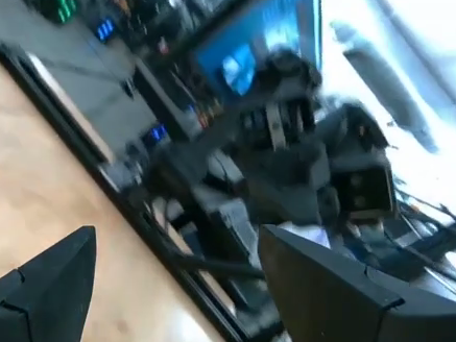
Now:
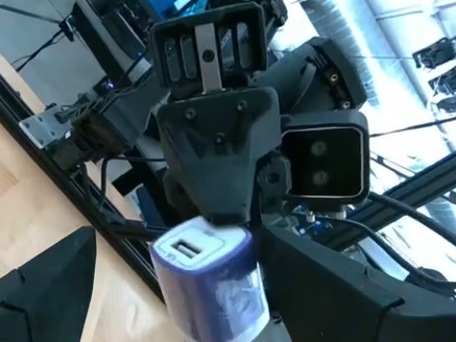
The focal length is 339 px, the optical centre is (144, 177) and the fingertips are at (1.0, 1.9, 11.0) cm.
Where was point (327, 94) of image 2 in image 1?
[357, 141]
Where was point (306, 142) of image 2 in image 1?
[346, 177]
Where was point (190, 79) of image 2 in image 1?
[262, 141]
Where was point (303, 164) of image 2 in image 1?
[346, 192]
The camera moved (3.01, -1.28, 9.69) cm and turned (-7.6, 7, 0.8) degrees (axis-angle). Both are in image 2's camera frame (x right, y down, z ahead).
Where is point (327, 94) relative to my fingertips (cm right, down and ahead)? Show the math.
In image 1: (357, 141)
Lens distortion: too large to triangulate
Depth ≈ 23.8 cm
Right of the camera = (x − centre x) × depth / focal length = (327 − 144) × 23.8 / 339 = 12.8 cm
Down from the camera = (y − centre y) × depth / focal length = (94 − 177) × 23.8 / 339 = -5.8 cm
From the fingertips = (right, down, depth) − fingertips = (12.8, -5.8, 23.8) − (1.0, 1.9, 11.0) = (11.8, -7.7, 12.8) cm
Would the fingertips close on that exact spot? no
